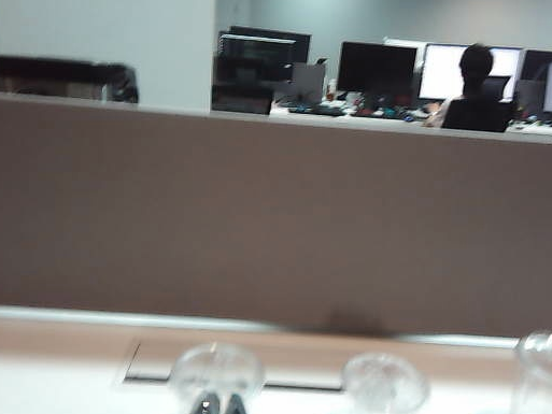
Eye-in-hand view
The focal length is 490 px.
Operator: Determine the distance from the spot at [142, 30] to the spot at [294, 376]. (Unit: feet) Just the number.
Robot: 5.8
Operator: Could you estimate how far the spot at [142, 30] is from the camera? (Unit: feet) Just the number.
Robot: 6.7
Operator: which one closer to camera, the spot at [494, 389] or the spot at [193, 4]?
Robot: spot at [494, 389]
